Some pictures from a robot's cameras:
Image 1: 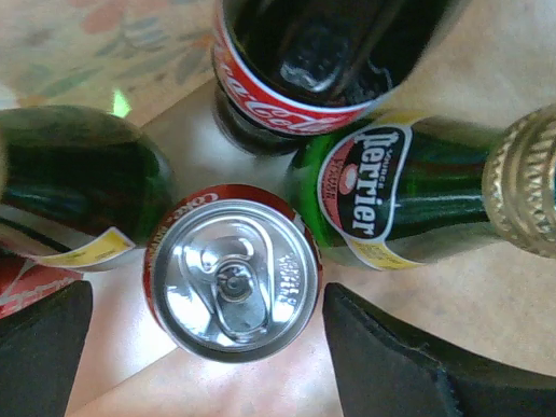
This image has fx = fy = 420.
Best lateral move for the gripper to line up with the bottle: right.
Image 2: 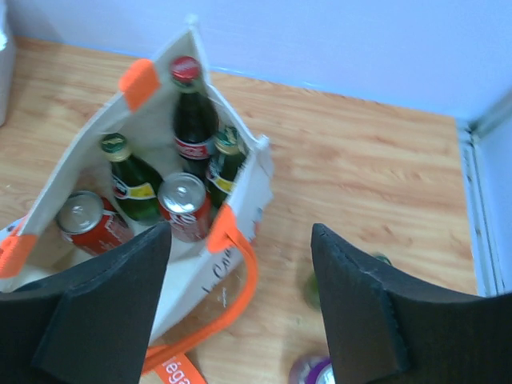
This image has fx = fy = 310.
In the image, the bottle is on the left.
